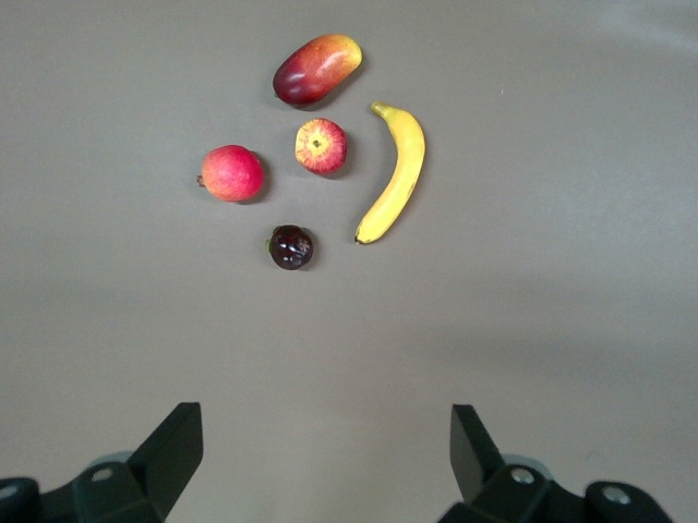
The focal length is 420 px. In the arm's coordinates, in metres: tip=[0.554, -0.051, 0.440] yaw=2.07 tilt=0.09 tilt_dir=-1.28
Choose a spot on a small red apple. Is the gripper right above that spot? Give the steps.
Small red apple: pixel (321, 138)
Spot straight below the gripper: (372, 287)
Gap right in the picture ≈ -0.057 m
Gap up in the picture ≈ 0.196 m
Picture right, in the arm's axes = (cos(yaw), sin(yaw)) = (cos(2.07), sin(2.07)) = (-0.479, 0.878)
Picture up, in the arm's axes = (-sin(yaw), cos(yaw)) = (-0.878, -0.479)
Move = gap right × picture right + gap up × picture up = -0.057 × (-0.479, 0.878) + 0.196 × (-0.878, -0.479) = (-0.145, -0.144) m
Goal = tip + move = (0.554, -0.051) + (-0.145, -0.144) = (0.409, -0.195) m
Distance to move = √((-0.145)² + (-0.144)²) = 0.204 m
Lined up (within 0.02 m)? 0.204 ≥ 0.02, so no
